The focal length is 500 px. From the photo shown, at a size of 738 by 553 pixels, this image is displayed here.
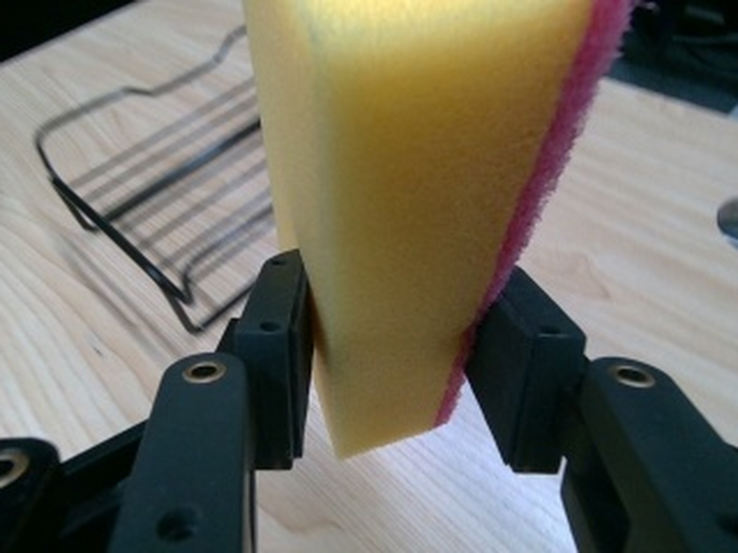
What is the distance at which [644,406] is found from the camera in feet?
0.208

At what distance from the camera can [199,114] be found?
358 millimetres

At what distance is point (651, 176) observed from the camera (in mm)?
291

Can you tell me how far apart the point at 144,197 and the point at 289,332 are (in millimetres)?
271

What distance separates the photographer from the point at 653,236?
0.860ft

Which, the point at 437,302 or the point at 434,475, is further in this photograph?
the point at 434,475

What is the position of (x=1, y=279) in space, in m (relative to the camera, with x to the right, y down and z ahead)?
(-0.204, 0.002, 0.267)

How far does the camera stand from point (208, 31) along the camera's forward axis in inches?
17.25

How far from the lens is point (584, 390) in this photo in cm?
7.2

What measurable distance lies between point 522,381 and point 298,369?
0.033m

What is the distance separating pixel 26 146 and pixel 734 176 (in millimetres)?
455

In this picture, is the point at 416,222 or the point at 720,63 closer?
the point at 416,222

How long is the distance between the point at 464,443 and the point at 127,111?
0.334 metres

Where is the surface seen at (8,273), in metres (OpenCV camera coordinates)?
(-0.202, -0.002, 0.270)

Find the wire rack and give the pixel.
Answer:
(157,173)

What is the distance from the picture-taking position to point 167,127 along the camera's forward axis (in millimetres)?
349

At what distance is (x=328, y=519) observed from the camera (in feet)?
0.607

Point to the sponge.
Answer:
[413, 173]

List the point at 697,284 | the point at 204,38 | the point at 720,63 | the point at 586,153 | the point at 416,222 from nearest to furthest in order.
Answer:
the point at 416,222 → the point at 697,284 → the point at 586,153 → the point at 204,38 → the point at 720,63
